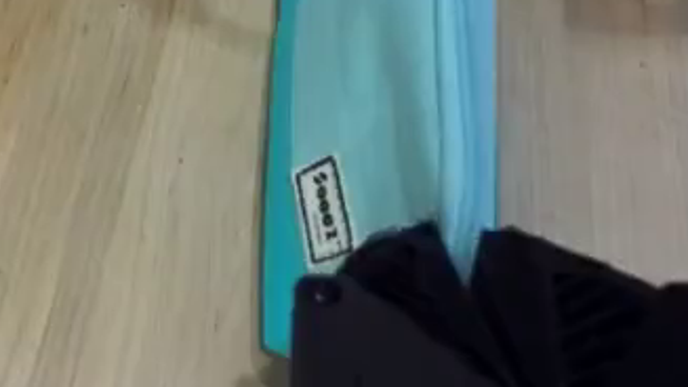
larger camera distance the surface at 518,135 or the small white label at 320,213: The surface at 518,135.
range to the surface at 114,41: 31.4cm.
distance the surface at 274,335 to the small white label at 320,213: 4.5cm.
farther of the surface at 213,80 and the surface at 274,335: The surface at 213,80.
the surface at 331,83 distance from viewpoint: 25.9cm.
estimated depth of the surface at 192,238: 28.2cm.
